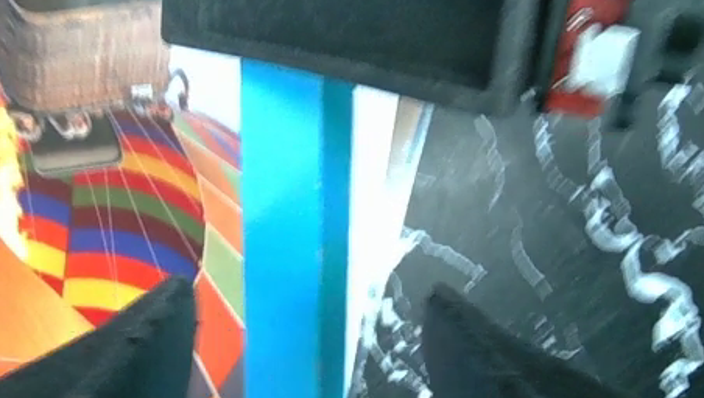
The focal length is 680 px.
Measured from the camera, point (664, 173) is 35.9 cm away.
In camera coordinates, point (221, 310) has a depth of 33.4 cm.
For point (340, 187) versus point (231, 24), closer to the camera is point (231, 24).
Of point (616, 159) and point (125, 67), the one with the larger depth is point (616, 159).
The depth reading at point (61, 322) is 32.5 cm.
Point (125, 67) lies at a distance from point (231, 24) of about 19.7 cm.
